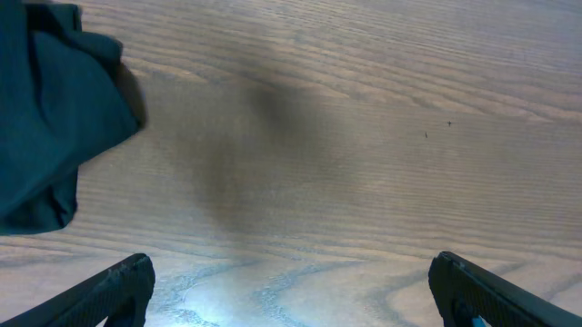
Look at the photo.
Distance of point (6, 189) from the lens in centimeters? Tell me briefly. It's about 20.5 centimeters away.
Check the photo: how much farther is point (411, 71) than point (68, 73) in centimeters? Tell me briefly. It's 13.2 centimeters deeper.
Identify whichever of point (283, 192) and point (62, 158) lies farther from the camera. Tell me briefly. Point (283, 192) is deeper.
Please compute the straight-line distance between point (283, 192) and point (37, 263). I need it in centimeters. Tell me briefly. approx 22.3 centimeters
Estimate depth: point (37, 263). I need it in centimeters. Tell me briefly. It's about 25.1 centimeters away.
